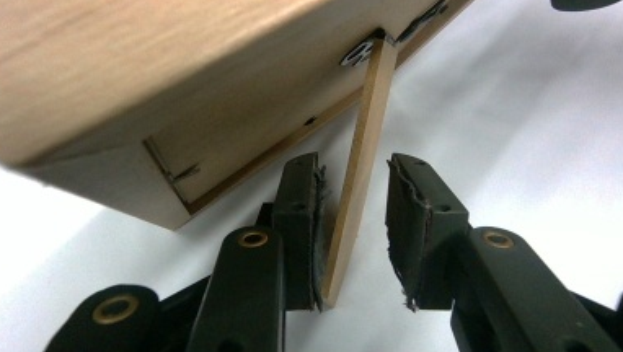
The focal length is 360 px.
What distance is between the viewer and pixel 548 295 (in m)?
0.055

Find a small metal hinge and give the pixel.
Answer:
(357, 51)

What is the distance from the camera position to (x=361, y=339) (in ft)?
0.402

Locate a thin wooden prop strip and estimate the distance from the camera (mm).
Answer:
[366,140], 94 mm

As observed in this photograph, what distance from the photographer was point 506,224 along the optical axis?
0.468 ft

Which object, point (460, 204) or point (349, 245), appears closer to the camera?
point (460, 204)

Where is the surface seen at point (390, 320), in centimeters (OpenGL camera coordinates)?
(2.8, -5.1, -12.5)

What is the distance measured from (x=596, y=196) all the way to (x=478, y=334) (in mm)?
127

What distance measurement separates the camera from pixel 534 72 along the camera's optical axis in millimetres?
184

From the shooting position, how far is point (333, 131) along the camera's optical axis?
164mm

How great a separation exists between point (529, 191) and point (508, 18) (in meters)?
0.116

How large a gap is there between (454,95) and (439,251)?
0.405ft

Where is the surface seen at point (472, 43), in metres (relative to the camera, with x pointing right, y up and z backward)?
(0.090, 0.074, -0.194)

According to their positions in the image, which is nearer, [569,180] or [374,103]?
[374,103]

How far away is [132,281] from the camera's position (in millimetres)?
132

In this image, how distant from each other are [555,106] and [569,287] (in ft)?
0.300

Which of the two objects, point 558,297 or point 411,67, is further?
point 411,67

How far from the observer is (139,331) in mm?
54

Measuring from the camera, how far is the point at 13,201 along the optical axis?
14.7 centimetres
